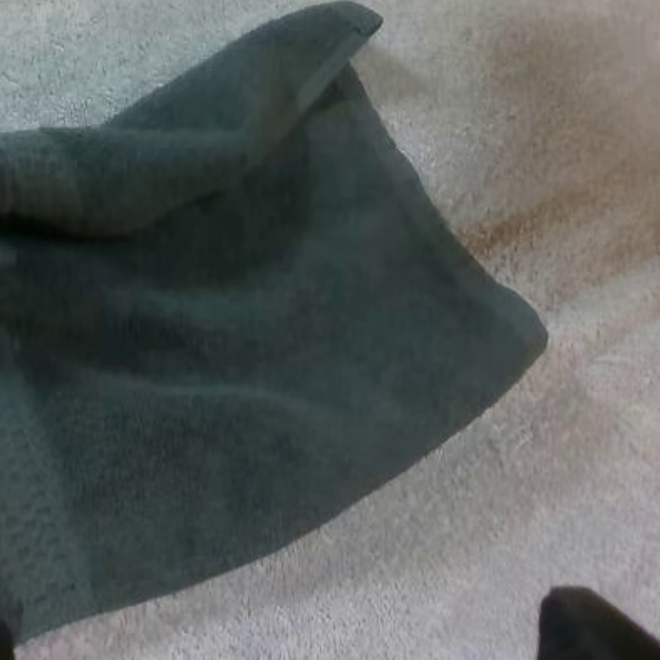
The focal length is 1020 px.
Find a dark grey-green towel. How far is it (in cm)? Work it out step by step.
Position in the image: (113, 357)
Edges: (95, 129), (231, 566)
Size in the image = sqrt((231 - 95)^2 + (566 - 129)^2) = 458 px
Actual size: about 17.6 cm
Depth = focal length * actual size / size in the image = 1020 * 17.6 / 458 = 39.2 cm
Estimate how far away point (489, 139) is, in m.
0.501
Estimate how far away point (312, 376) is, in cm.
40.6
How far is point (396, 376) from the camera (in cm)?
42.0
